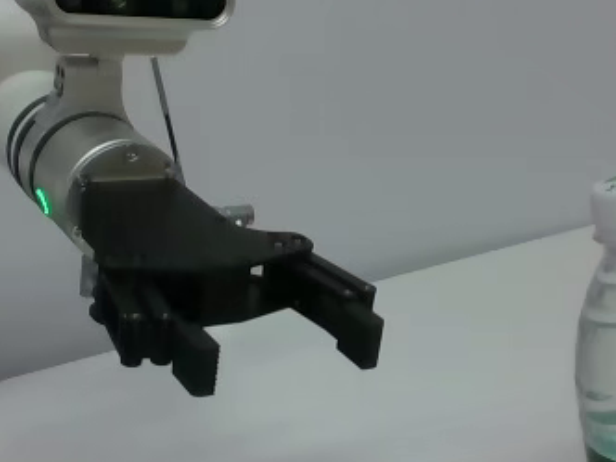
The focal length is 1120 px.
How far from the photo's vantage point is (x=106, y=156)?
468 millimetres

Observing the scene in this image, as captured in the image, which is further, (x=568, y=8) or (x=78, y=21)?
(x=568, y=8)

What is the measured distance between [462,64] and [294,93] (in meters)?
0.140

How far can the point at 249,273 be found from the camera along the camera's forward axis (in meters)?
0.420

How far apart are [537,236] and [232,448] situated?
0.396 metres

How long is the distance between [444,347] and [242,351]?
15.4cm

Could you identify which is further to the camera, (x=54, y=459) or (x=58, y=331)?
(x=58, y=331)

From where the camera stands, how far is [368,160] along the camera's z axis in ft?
2.991

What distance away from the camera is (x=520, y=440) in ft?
2.005

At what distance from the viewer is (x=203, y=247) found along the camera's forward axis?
42.2 cm

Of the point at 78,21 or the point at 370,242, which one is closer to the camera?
the point at 78,21

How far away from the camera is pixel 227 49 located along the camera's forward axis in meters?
0.867

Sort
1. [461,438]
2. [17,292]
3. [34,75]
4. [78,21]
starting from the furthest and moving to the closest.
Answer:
[17,292], [461,438], [34,75], [78,21]

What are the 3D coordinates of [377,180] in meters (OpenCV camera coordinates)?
(0.057, -0.041, 0.918)

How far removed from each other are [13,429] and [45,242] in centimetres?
16.5

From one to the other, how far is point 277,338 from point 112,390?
0.414ft

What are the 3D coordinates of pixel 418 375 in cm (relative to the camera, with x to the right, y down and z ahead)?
(7.1, 9.3, 71.9)

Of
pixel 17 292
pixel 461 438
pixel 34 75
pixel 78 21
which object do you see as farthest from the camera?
pixel 17 292

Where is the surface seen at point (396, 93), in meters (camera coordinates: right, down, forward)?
(0.071, -0.110, 0.902)

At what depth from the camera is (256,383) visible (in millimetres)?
756

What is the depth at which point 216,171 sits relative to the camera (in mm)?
890

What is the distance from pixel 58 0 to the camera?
1.460ft

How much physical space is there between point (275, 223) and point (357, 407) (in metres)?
0.255
